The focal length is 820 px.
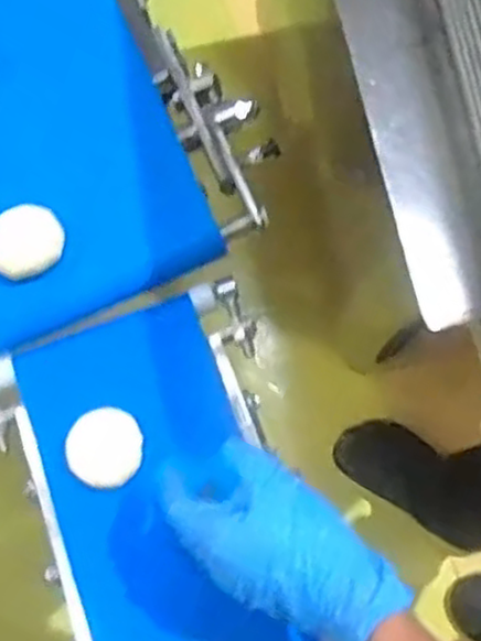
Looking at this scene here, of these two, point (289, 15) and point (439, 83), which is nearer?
point (439, 83)

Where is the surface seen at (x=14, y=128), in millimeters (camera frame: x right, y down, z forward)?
(-179, -153, 655)

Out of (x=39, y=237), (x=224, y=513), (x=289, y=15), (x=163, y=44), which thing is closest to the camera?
(x=224, y=513)

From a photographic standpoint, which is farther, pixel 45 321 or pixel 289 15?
pixel 289 15

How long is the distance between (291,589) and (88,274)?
0.996 feet

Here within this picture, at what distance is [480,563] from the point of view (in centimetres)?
121.7

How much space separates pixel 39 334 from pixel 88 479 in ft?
0.403

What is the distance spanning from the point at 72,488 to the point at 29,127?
287mm

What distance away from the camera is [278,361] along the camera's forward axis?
4.236 feet

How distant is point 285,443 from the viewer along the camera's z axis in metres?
1.278

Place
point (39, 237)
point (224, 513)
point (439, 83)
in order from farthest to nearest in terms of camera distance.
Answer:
point (39, 237) > point (439, 83) > point (224, 513)

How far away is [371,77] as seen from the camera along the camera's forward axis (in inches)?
21.57

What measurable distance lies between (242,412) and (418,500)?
67.9 cm

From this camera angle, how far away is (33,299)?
637 mm

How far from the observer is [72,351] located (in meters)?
0.634

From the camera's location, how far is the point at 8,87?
0.666 m

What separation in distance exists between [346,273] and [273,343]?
161mm

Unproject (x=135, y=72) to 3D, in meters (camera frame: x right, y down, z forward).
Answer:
(-0.086, -0.204, 0.673)

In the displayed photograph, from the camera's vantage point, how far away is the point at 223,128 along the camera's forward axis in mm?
670

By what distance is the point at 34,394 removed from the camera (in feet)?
2.051

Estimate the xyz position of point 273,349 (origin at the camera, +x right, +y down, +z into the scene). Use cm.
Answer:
(5.2, 4.6, 128.8)

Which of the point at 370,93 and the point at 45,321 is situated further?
the point at 45,321

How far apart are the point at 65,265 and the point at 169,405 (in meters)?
0.135
